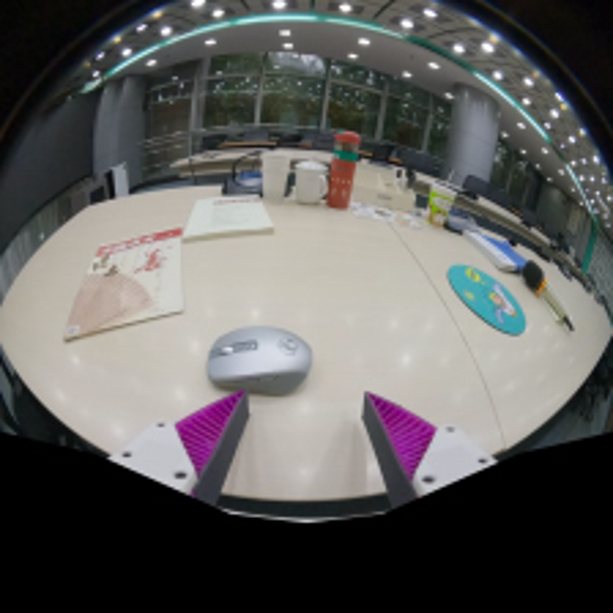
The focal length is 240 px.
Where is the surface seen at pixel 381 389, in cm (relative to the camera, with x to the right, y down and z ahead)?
(7.5, 8.4, 22.2)

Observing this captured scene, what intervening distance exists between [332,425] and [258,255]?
0.957ft

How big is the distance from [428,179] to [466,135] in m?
2.417

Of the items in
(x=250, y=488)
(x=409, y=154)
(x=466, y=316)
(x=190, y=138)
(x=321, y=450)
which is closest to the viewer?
(x=250, y=488)

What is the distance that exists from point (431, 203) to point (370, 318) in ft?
1.753

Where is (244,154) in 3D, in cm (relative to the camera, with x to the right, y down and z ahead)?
(-50.8, -123.8, 163.2)

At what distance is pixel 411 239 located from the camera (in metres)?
0.530

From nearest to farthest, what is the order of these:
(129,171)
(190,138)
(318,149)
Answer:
(318,149) → (129,171) → (190,138)

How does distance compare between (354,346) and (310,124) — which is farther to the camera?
(310,124)

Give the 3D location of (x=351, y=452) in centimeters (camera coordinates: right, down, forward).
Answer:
(3.8, 12.4, 17.1)

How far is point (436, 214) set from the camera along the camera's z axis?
1.996 feet

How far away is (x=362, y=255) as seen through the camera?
1.399ft

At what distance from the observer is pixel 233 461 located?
6.11 inches

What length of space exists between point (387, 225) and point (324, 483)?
58.1 cm

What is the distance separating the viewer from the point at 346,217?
1.890 ft

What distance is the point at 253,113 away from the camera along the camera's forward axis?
3.614m

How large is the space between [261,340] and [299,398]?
0.063 m

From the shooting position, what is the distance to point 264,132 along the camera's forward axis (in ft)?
11.168

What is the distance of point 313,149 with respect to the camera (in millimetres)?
2341

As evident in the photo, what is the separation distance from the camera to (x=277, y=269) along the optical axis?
0.361 metres

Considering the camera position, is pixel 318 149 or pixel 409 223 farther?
pixel 318 149

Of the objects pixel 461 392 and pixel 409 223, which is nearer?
pixel 461 392

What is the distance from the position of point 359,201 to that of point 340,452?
705 millimetres
